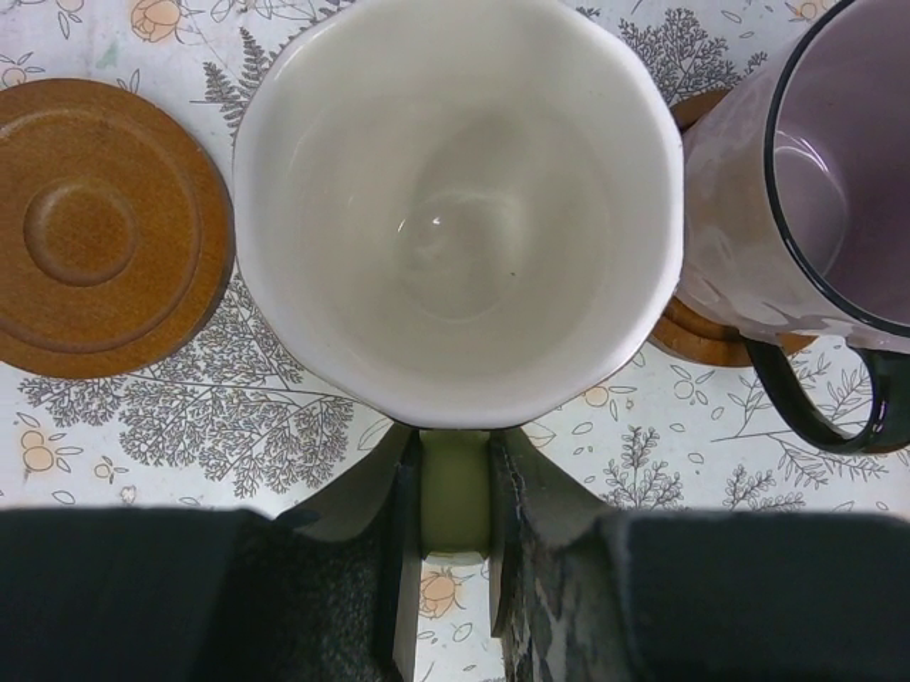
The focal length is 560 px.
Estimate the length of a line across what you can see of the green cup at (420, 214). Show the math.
True span ≈ 8.0 cm
Edge pixels: (235, 214), (683, 214)
Apparent span = 683 − 235 = 448 px
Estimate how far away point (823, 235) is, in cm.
21.3
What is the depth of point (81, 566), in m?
0.032
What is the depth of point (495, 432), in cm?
11.8
